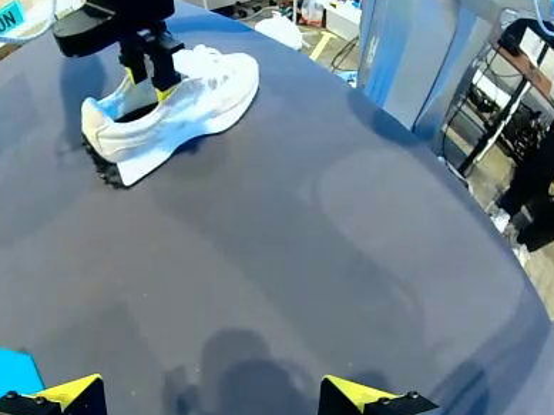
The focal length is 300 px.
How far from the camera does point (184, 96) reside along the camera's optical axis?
34.5 centimetres

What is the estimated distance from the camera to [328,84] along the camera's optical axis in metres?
0.511

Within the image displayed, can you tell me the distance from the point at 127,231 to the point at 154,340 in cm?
13.7

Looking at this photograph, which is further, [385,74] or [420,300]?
[385,74]

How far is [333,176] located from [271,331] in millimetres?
216

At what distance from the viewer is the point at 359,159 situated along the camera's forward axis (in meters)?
0.419

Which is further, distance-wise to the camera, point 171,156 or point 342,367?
point 171,156

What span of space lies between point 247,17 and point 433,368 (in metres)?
2.759

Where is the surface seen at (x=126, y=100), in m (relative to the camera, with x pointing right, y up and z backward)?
(-0.193, 0.154, -0.355)

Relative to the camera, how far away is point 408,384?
268 millimetres

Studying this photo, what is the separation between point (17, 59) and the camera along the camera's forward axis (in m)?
0.623

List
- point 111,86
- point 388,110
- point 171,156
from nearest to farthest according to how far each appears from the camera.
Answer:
point 171,156, point 111,86, point 388,110

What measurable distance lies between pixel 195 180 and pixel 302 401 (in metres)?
0.288

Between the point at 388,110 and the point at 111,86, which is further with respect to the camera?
the point at 388,110

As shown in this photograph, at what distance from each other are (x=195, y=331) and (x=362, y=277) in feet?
0.631

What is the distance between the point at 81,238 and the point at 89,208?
0.045 m

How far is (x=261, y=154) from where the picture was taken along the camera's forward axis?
405 millimetres

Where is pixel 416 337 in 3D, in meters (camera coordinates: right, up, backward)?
(0.167, -0.135, -0.296)

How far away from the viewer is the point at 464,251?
363mm

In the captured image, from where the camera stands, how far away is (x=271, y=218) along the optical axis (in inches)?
13.93

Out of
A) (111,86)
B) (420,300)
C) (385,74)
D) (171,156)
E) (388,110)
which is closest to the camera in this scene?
(420,300)

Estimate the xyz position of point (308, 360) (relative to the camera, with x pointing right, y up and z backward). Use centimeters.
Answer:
(3.7, -14.9, -27.4)

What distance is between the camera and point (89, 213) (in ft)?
1.108
